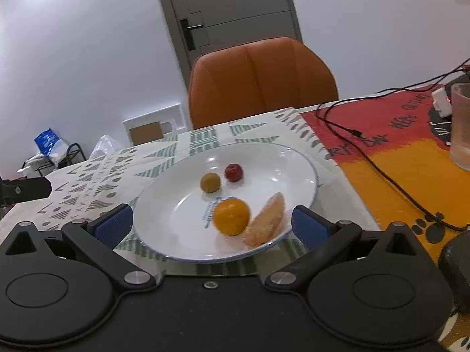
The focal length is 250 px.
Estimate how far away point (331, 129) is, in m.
0.41
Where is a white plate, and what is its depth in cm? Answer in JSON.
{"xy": [286, 161], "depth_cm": 30.0}
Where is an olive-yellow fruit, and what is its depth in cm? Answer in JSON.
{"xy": [210, 183], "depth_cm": 32.0}
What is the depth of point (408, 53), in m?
0.61
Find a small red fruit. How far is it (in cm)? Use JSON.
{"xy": [234, 172], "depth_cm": 32.6}
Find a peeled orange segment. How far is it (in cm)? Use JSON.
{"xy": [266, 220], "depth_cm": 21.6}
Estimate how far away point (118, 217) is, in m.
0.11
